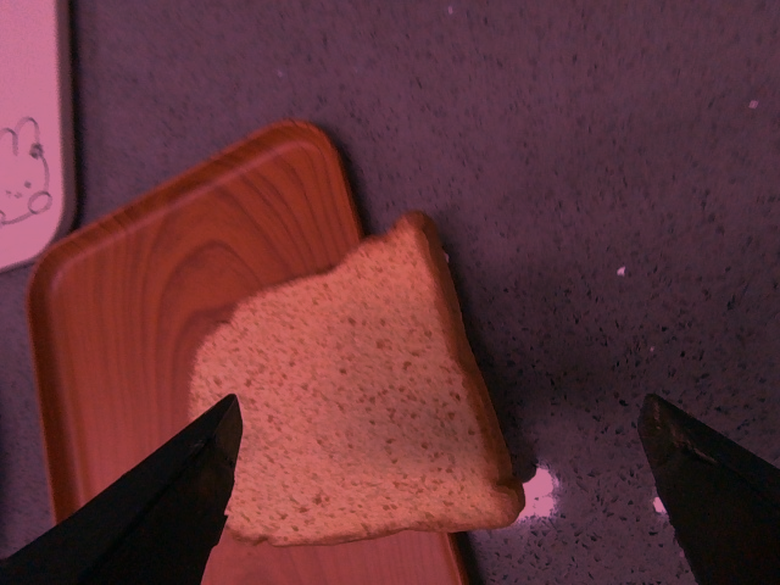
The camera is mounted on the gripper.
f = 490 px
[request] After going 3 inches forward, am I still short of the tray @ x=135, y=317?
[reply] Yep
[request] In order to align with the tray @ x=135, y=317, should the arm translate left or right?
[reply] left
